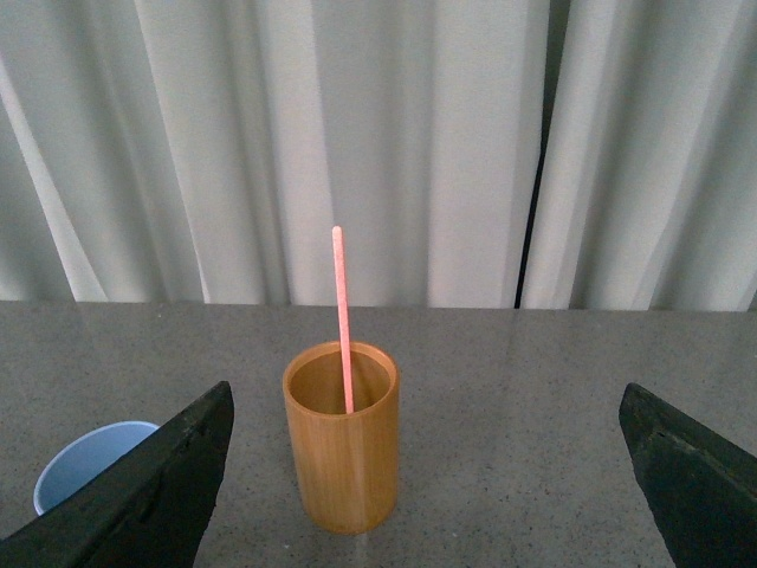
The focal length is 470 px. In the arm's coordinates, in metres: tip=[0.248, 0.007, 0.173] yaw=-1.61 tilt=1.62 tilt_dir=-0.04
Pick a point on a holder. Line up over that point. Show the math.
Holder: pixel (343, 463)
Going straight down, the gripper lands: below the picture
Gap right in the picture ≈ -0.037 m
Gap up in the picture ≈ 0.151 m
Picture right, in the arm's axes = (cos(yaw), sin(yaw)) = (cos(-1.61), sin(-1.61)) = (-0.039, -0.999)
Picture up, in the arm's axes = (-sin(yaw), cos(yaw)) = (0.999, -0.039)
Move = gap right * picture right + gap up * picture up = -0.037 * (-0.039, -0.999) + 0.151 * (0.999, -0.039) = (0.152, 0.031) m
New position = tip + move = (0.248, 0.007) + (0.152, 0.031) = (0.400, 0.038) m
Length of the move = sqrt(0.152^2 + 0.031^2) = 0.155 m
Already lined up (within 0.02 m)? 0.155 >= 0.02, so no
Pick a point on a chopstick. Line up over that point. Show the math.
Chopstick: pixel (341, 314)
Going straight down, the gripper lands: below the picture
Gap right in the picture ≈ -0.039 m
Gap up in the picture ≈ 0.227 m
Picture right, in the arm's axes = (cos(yaw), sin(yaw)) = (cos(-1.61), sin(-1.61)) = (-0.039, -0.999)
Picture up, in the arm's axes = (-sin(yaw), cos(yaw)) = (0.999, -0.039)
Move = gap right * picture right + gap up * picture up = -0.039 * (-0.039, -0.999) + 0.227 * (0.999, -0.039) = (0.228, 0.030) m
New position = tip + move = (0.248, 0.007) + (0.228, 0.030) = (0.476, 0.037) m
Length of the move = sqrt(0.228^2 + 0.030^2) = 0.230 m
Already lined up (within 0.02 m)? 0.230 >= 0.02, so no
